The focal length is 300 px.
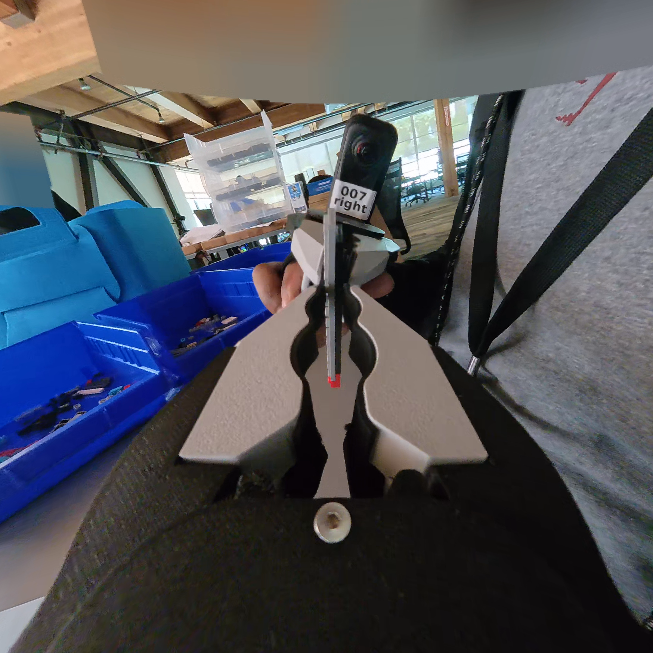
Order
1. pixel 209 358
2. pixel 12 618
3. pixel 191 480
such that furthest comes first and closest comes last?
pixel 209 358
pixel 12 618
pixel 191 480

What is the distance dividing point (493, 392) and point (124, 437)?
0.376 metres

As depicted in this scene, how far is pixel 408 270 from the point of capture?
0.320 metres

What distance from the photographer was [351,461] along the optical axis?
22.9 cm

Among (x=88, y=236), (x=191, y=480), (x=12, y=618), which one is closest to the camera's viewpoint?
(x=191, y=480)

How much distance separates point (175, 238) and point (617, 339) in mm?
936

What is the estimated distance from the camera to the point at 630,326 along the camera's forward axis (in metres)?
0.105

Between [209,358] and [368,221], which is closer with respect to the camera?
[368,221]

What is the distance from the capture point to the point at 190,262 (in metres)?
1.668

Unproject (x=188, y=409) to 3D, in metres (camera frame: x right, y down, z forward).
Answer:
(-0.034, 0.020, 0.076)

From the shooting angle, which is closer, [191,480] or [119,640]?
[119,640]

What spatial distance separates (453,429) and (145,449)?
0.069 meters

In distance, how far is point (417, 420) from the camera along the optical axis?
7.2 cm

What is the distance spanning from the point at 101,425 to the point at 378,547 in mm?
360

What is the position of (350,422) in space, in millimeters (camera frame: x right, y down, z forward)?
(22, 84, 269)

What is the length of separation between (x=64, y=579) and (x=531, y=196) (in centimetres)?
21.5

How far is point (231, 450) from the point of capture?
6.6 centimetres

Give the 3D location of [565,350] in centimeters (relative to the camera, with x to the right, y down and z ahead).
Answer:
(10.9, 1.0, 13.5)

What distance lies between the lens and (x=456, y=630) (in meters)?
0.040

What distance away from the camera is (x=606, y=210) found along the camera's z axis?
11.1 cm

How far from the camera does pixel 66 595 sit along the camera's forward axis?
0.157ft

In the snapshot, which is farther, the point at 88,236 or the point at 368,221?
the point at 88,236

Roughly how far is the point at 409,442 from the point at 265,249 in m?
0.812
